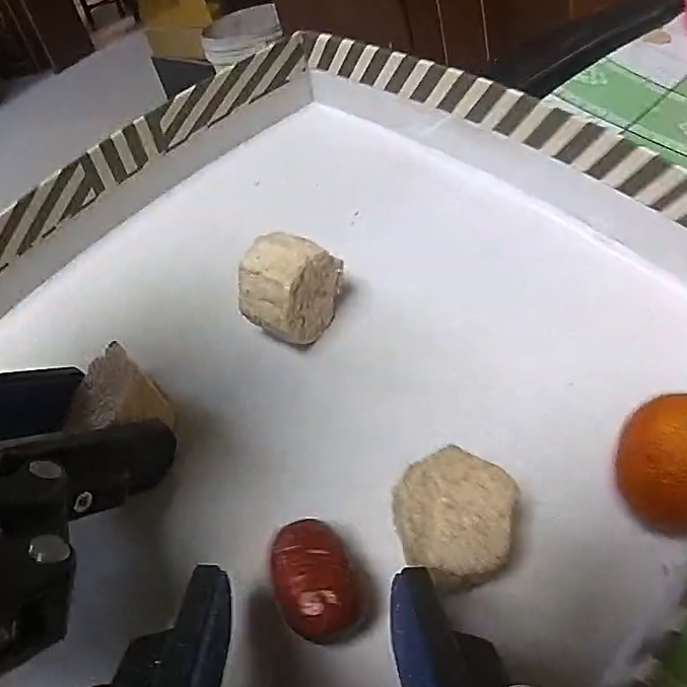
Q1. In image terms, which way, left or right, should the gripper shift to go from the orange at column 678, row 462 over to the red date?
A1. Left

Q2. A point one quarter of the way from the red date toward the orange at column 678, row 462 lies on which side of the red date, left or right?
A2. Right

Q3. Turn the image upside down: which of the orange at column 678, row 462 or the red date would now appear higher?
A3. The red date

